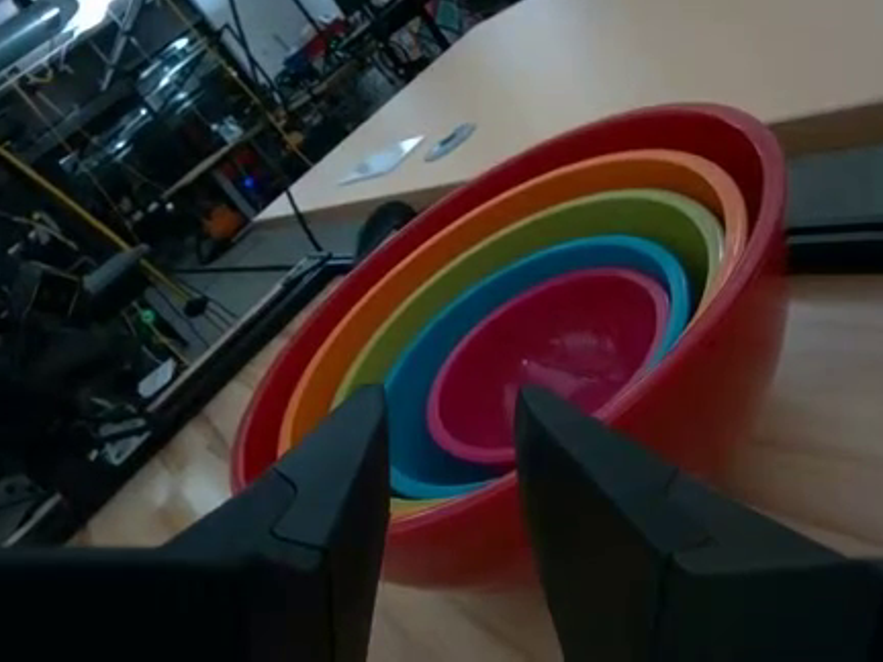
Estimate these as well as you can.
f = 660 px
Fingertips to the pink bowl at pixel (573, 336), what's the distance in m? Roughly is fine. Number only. 0.22
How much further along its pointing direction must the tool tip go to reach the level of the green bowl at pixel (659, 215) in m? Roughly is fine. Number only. 0.18
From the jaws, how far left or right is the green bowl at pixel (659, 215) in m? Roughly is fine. right: 0.11
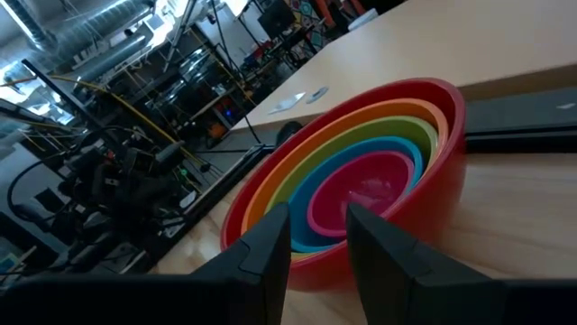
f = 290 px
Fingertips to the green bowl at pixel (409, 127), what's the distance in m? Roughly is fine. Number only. 0.21
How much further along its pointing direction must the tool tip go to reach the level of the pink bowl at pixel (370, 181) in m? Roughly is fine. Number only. 0.19
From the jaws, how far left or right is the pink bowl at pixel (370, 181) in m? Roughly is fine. right: 0.08
